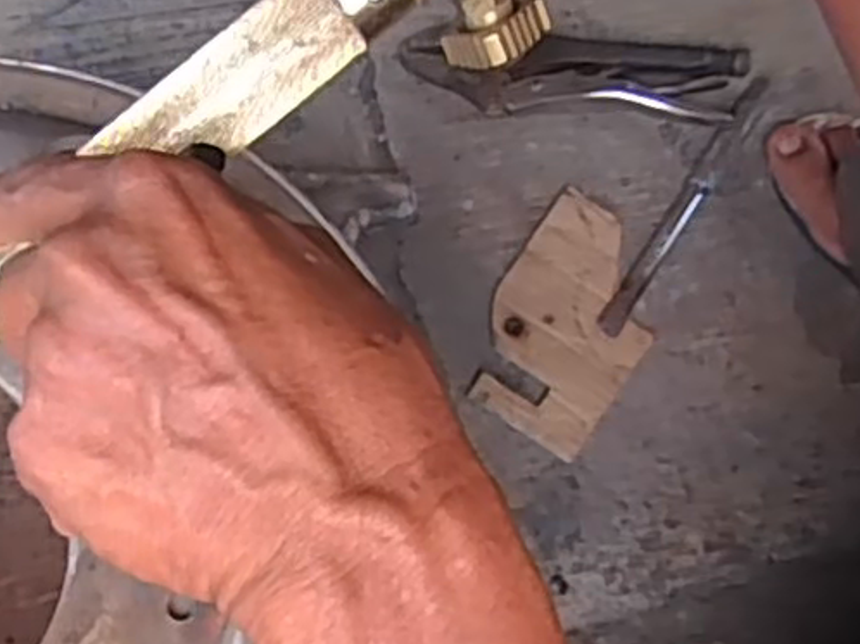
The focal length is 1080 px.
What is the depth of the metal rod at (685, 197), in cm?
65.8
